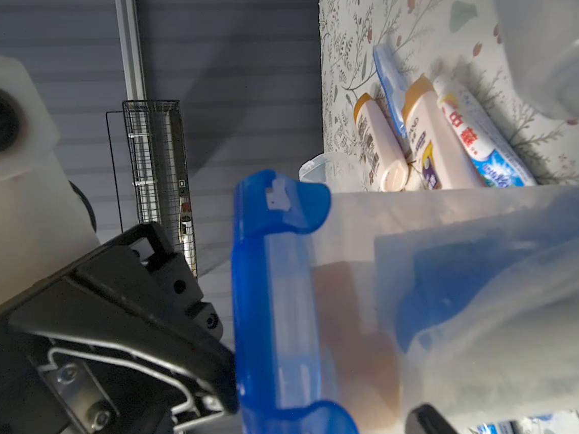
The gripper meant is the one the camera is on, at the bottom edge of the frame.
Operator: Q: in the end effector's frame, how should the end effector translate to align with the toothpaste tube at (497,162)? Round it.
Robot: 11 cm to the right / 4 cm up.
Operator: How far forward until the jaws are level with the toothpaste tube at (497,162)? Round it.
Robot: 12 cm.
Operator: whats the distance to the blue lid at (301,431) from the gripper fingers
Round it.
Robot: 2 cm.
